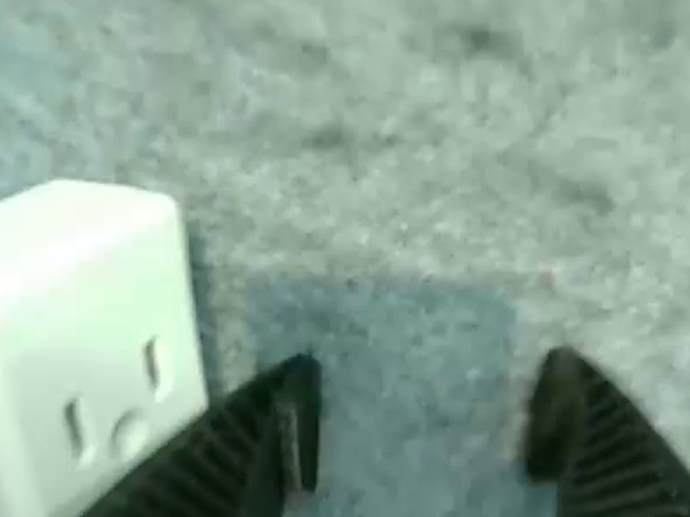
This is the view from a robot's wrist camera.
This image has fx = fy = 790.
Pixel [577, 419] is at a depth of 107 millimetres.
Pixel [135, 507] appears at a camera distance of 92 millimetres.
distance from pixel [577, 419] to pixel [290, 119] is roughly 56 millimetres
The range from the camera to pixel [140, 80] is 103 millimetres.
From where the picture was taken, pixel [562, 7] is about 100 millimetres away.
